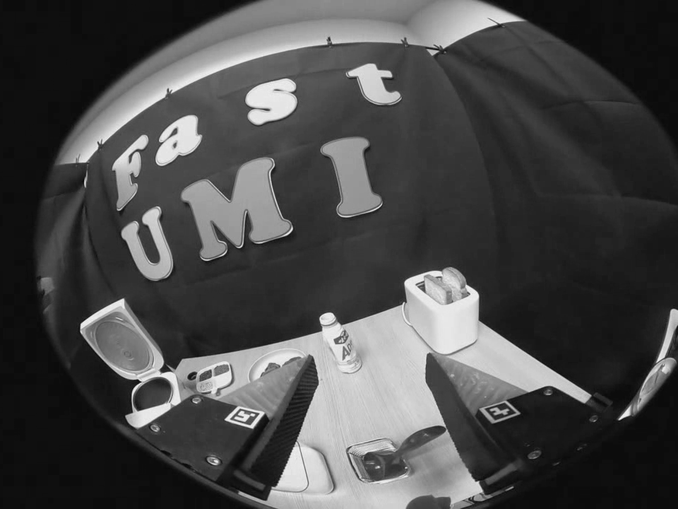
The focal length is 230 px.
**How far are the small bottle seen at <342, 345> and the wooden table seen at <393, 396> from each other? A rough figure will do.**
roughly 18 cm

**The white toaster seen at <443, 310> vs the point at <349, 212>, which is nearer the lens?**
the white toaster seen at <443, 310>

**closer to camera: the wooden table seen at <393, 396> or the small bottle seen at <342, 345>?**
the wooden table

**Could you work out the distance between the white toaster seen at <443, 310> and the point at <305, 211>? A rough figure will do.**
roughly 53 cm

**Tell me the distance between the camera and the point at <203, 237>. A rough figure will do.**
roughly 70 cm

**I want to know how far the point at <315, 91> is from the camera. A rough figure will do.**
roughly 61 cm

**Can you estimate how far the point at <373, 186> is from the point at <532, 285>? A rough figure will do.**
roughly 75 cm

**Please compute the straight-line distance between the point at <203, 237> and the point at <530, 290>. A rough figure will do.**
roughly 126 cm

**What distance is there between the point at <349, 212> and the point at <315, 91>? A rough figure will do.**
roughly 54 cm

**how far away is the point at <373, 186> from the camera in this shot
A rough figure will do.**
roughly 72 cm

